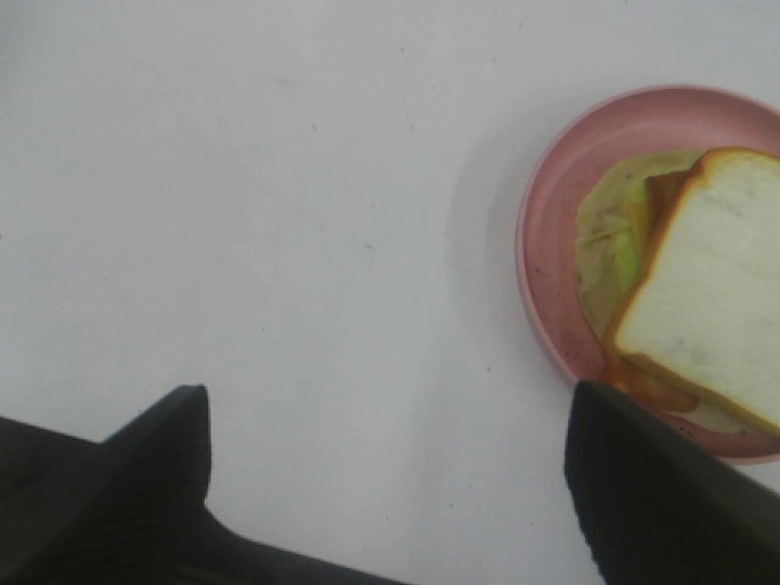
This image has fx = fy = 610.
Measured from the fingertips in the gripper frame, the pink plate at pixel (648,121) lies 0.160 meters right, 0.024 meters up and 0.268 meters forward.
